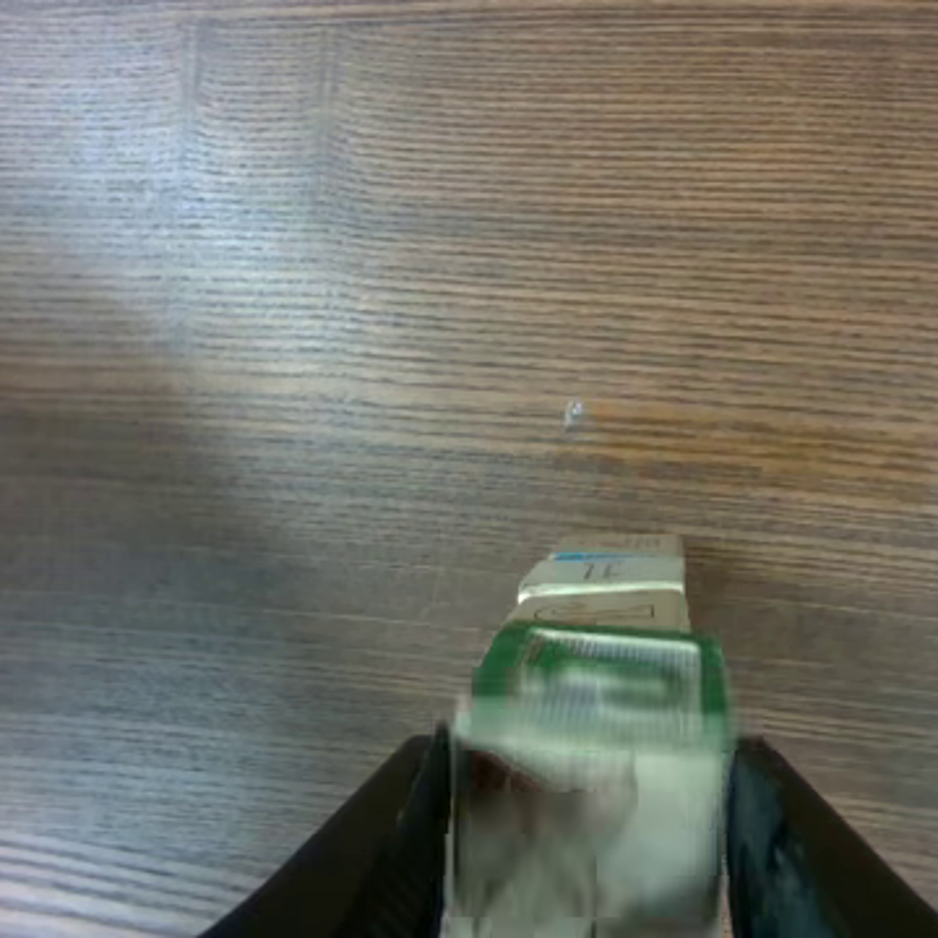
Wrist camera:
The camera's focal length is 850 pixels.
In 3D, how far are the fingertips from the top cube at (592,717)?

0.008 m away.

